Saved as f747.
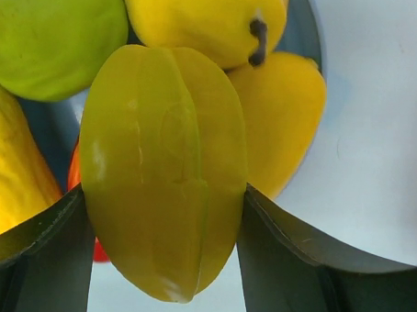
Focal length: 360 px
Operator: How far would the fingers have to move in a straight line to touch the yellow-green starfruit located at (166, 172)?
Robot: 4.0 cm
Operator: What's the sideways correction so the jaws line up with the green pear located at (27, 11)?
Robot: left 4.8 cm
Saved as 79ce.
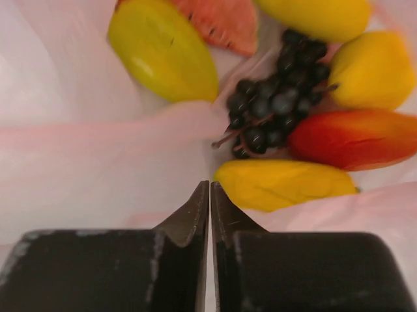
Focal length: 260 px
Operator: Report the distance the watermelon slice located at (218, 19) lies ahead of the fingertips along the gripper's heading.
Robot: 15.6 cm
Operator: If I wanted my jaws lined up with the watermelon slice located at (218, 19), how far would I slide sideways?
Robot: right 0.8 cm
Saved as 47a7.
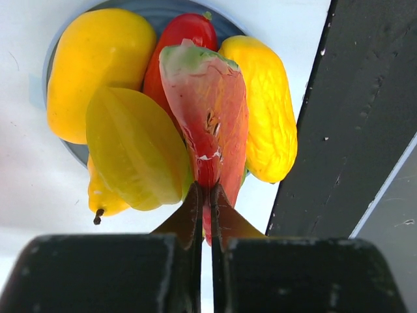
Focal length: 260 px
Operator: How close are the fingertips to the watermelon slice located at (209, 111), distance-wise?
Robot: 5.5 cm
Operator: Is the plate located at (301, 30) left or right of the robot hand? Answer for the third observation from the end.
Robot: right
